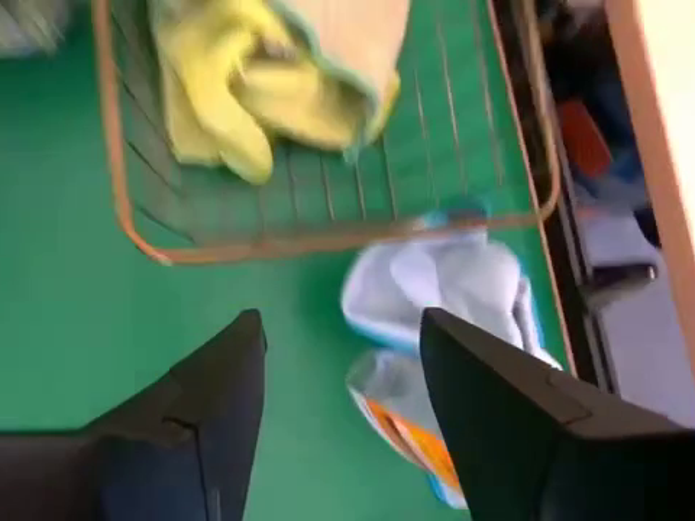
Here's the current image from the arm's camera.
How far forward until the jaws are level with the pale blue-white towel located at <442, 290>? 147 mm
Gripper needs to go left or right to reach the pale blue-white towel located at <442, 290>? Right
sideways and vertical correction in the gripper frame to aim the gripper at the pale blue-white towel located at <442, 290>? 71 mm right and 53 mm down
